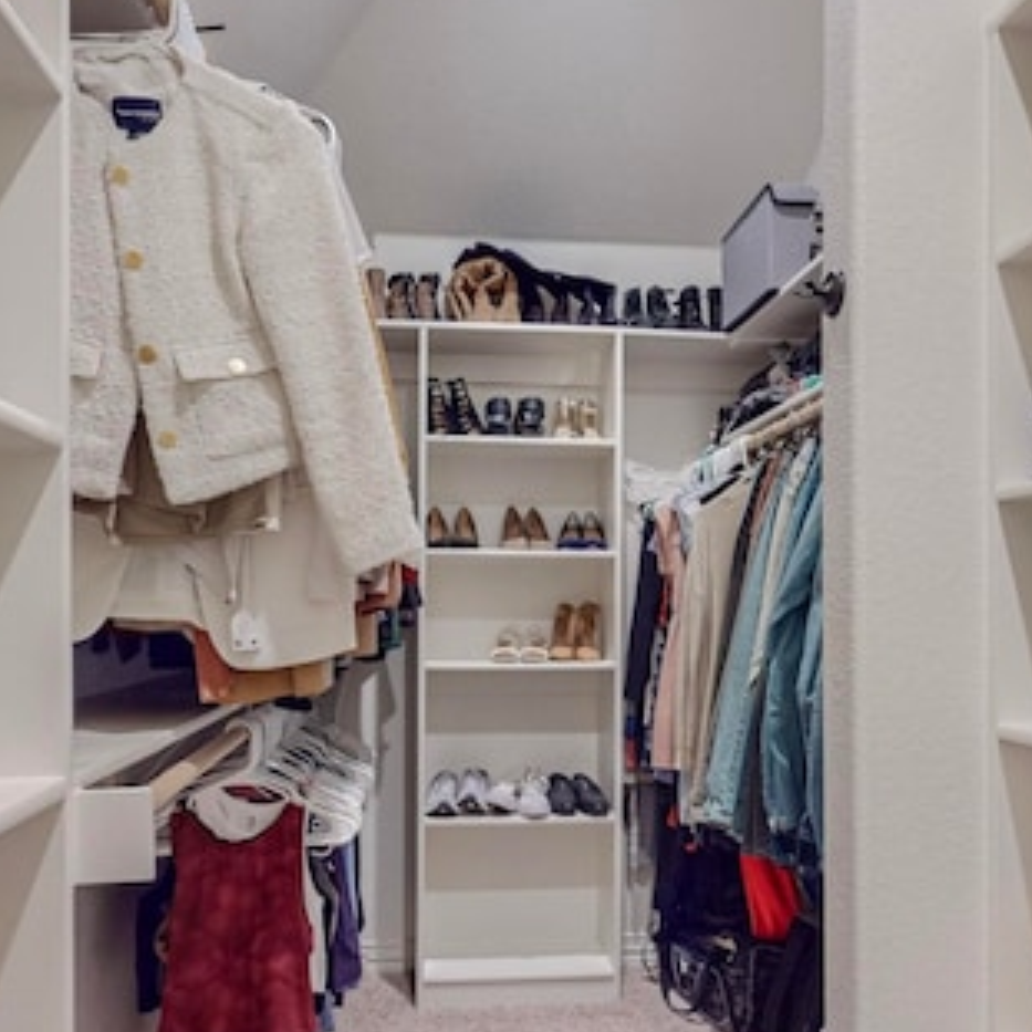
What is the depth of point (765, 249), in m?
2.238
